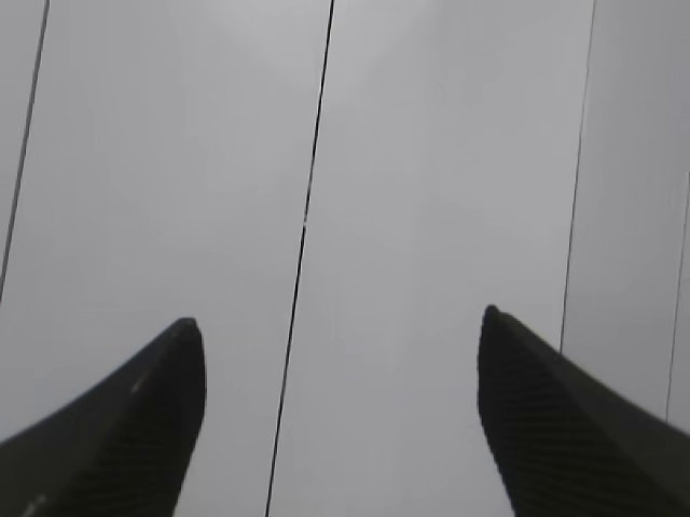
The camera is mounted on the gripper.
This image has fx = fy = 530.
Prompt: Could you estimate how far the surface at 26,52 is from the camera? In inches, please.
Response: approximately 22.5 in

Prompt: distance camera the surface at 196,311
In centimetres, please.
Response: approximately 62.7 cm

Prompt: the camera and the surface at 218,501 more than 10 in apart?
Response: yes

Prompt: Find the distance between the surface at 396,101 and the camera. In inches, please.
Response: approximately 26.4 in

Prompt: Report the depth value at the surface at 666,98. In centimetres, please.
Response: approximately 65.2 cm

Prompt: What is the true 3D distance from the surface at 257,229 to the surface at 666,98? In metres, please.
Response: approximately 0.525 m

